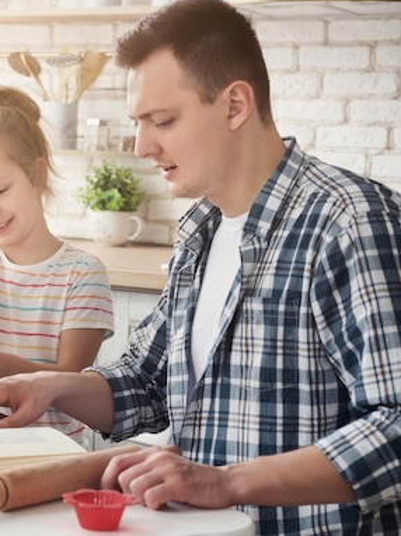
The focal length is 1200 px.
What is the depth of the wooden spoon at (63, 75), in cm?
396.1
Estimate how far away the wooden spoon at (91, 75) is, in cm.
395.3
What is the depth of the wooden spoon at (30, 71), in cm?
404.7
